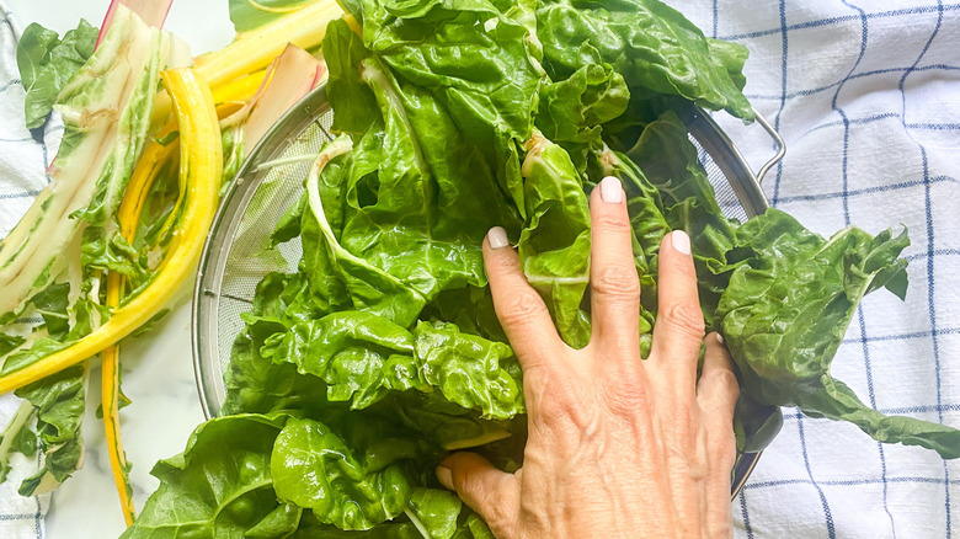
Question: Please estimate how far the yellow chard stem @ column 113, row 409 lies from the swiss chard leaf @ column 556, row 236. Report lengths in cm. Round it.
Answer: 25 cm

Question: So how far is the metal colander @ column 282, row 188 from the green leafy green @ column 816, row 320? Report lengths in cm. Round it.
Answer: 26 cm

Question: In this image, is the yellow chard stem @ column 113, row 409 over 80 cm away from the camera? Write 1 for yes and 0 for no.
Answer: 0

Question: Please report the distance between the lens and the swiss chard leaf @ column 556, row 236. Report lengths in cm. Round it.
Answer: 36 cm

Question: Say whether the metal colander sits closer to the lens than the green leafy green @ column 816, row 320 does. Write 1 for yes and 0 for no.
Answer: 0

